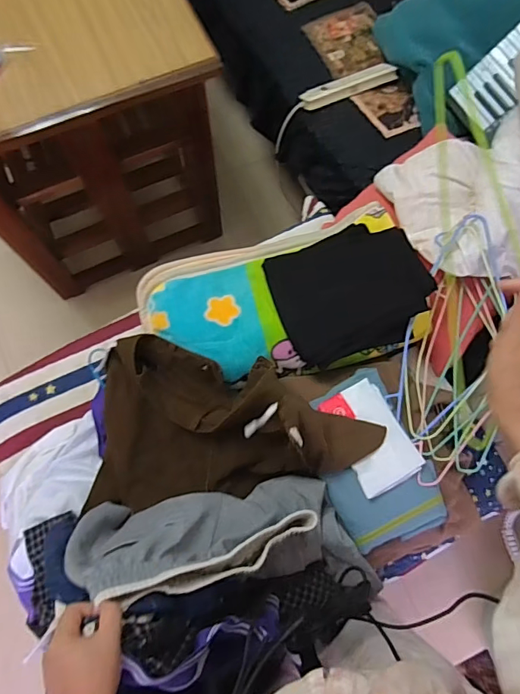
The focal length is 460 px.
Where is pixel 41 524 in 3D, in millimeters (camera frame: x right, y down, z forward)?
(-390, 316, 829)

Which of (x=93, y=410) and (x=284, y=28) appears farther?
(x=284, y=28)

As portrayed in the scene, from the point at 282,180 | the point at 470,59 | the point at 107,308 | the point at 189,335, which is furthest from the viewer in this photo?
the point at 107,308

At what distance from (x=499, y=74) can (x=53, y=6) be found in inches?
38.28

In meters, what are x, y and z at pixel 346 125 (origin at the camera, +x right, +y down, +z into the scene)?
(0.227, -0.581, 1.216)

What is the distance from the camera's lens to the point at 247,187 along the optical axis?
163.0 cm

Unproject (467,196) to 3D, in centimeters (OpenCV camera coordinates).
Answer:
(43.1, -31.2, 96.6)

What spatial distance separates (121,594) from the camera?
0.517 meters

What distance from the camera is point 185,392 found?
853 mm

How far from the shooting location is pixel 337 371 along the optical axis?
3.041 ft

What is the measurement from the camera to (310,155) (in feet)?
4.142

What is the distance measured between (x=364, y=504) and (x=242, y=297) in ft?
1.417

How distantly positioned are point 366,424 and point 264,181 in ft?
3.612

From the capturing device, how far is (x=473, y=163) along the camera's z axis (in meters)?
0.964

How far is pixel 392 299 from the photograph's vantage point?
2.825 feet

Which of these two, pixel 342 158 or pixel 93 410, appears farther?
pixel 342 158

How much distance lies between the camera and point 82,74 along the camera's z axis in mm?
876

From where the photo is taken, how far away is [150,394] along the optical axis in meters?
0.841

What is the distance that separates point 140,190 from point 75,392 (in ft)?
1.945

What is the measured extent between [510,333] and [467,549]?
1057mm

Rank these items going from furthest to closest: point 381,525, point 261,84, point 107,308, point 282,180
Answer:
point 107,308, point 282,180, point 261,84, point 381,525

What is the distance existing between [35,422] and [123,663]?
626 millimetres
